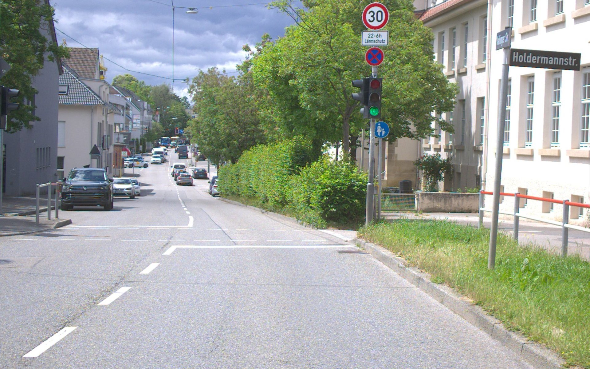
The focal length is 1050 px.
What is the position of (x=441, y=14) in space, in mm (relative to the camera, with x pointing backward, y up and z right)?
(-60224, 9412, 8501)

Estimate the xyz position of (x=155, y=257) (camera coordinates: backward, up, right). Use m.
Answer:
(-16.99, -1.23, -2.22)

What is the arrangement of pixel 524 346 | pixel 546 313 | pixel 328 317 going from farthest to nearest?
pixel 328 317 > pixel 546 313 > pixel 524 346

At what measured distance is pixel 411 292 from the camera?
12.9 m

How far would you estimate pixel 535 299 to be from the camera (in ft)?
32.9

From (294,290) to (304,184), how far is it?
16.5m

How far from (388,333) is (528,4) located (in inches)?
1088

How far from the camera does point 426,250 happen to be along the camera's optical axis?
1622 cm

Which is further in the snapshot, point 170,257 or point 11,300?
point 170,257

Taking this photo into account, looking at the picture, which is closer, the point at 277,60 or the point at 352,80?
the point at 352,80

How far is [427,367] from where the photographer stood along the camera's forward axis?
7993 millimetres

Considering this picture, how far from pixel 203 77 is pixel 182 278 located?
61.0 meters

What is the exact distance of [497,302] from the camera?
10.2m

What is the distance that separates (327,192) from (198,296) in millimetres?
13874

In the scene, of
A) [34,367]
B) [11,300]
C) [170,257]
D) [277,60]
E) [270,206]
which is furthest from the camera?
[270,206]

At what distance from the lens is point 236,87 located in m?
65.8

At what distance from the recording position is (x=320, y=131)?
3241 centimetres

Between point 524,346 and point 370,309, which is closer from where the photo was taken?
point 524,346

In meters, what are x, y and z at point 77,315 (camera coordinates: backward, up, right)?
(-10.54, -1.34, -2.16)

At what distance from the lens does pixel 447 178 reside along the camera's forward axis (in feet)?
185

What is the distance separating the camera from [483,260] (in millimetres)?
13288

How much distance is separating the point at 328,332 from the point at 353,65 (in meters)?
17.8

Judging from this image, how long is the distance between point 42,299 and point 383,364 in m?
4.95
